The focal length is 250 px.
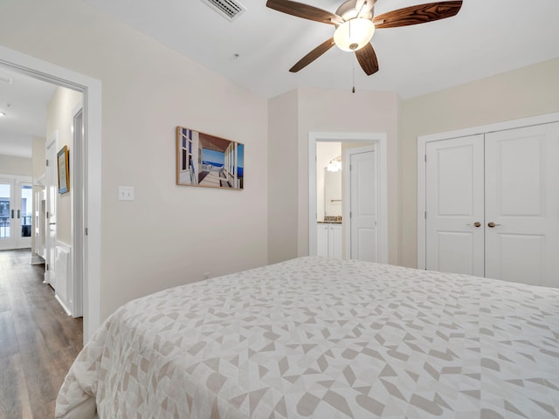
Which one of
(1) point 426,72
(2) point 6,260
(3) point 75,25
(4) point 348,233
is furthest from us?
(2) point 6,260

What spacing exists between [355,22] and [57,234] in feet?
12.9

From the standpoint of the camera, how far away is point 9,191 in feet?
21.7

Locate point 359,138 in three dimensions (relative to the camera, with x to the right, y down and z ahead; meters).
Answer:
(0.97, -0.86, 3.01)

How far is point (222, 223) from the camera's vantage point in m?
2.74

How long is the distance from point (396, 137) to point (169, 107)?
2563mm

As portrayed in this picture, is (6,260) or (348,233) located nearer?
(348,233)

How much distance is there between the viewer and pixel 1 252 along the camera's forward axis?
248 inches

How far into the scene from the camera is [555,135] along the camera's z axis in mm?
2404

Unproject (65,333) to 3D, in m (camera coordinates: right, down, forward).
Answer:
(-1.87, 1.09, 2.18)

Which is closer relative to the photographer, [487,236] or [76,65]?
[76,65]

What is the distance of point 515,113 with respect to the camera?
8.44 ft

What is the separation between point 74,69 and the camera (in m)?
1.74

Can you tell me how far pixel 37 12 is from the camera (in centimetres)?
159

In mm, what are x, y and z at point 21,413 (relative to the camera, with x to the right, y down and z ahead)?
(-1364, 1078, 1314)

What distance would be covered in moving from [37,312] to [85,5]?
2904mm

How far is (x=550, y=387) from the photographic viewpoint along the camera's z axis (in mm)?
516

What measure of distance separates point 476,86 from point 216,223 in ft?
10.6

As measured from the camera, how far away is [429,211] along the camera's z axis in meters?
3.09

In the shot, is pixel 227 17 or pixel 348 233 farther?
pixel 348 233

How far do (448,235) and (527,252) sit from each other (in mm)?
687

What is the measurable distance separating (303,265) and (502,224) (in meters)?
2.44

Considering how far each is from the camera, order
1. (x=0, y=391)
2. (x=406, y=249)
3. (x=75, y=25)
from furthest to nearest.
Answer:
(x=406, y=249) → (x=75, y=25) → (x=0, y=391)
